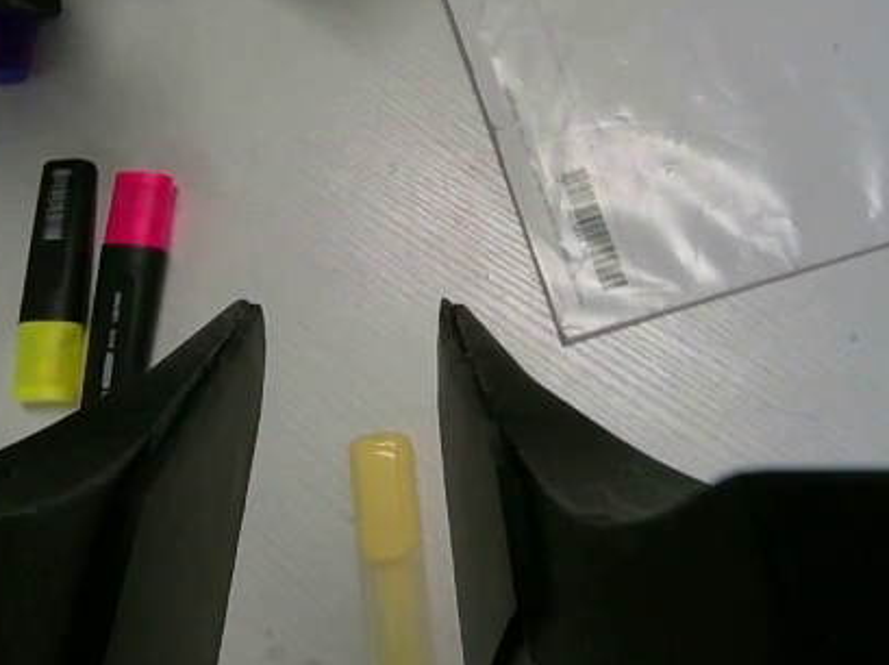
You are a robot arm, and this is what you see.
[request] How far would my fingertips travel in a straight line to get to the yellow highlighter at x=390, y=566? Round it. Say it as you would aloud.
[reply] Nineteen centimetres
